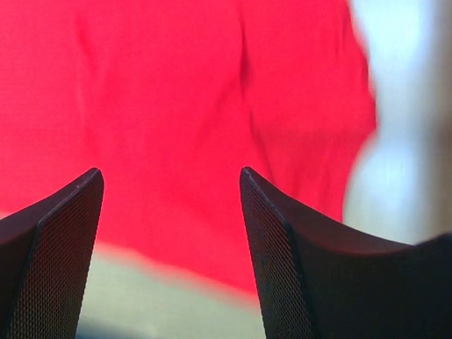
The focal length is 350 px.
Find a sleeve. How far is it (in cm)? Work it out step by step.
Position in the image: (306, 80)
Opposite edges: (243, 79), (365, 55)
Apparent size = √((365 - 243)² + (79 - 55)²) = 124 px
True size ≈ 9.3 cm
Depth = focal length × true size / apparent size = 350 × 9.3 / 124 = 26.3 cm
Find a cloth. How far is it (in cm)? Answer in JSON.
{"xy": [168, 54], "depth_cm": 30.9}
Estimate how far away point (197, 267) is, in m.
0.344
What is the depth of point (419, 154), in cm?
25.4
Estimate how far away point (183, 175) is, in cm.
32.7
